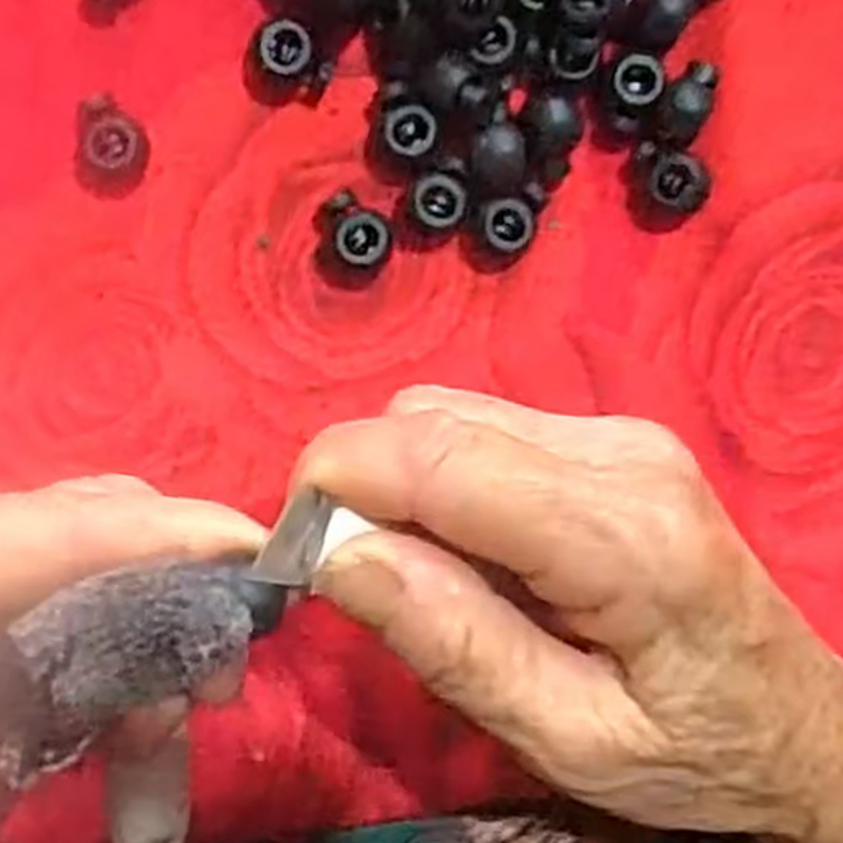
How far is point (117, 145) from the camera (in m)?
0.258
